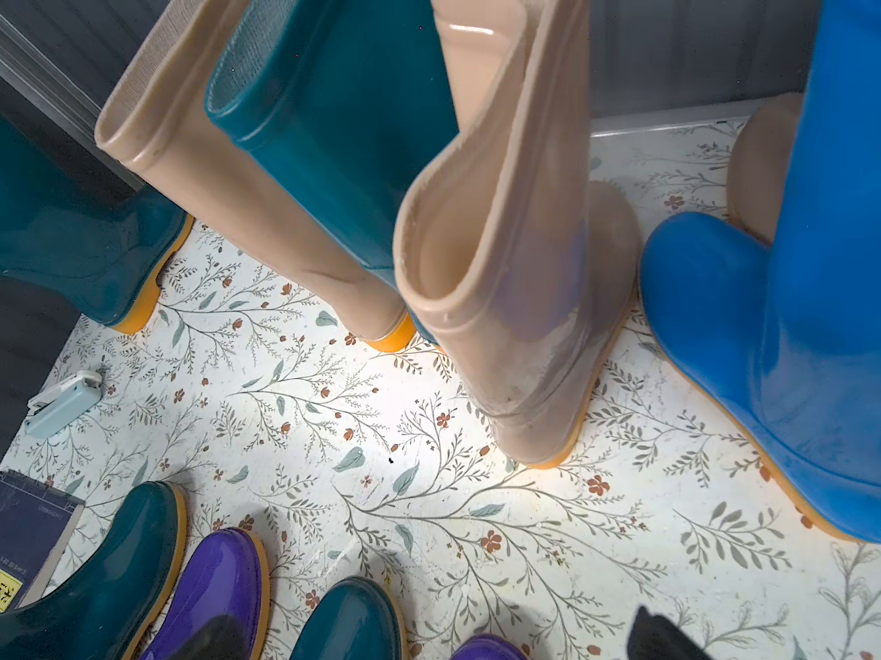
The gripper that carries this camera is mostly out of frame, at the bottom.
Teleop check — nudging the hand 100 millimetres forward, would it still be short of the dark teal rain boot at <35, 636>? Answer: Yes
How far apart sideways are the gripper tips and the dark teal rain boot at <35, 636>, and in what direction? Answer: Left by 0.323 metres
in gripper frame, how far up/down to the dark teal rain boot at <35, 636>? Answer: Down by 0.233 metres
